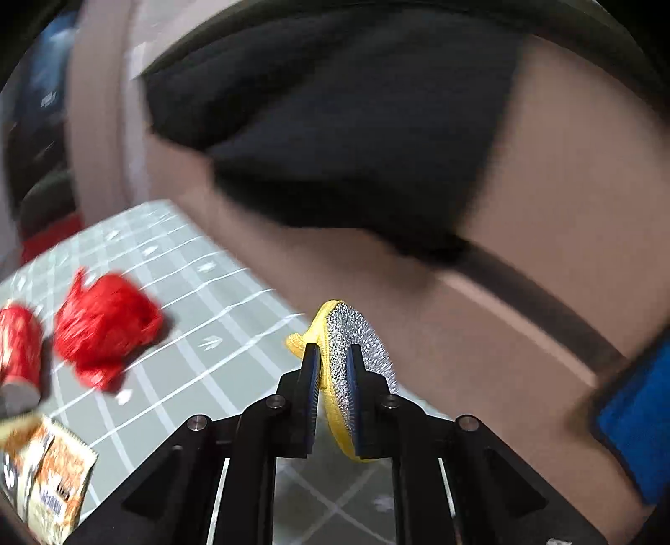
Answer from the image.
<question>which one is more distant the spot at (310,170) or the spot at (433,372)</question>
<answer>spot at (433,372)</answer>
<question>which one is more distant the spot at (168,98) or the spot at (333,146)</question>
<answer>spot at (168,98)</answer>
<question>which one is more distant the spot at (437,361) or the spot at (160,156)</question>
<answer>spot at (160,156)</answer>
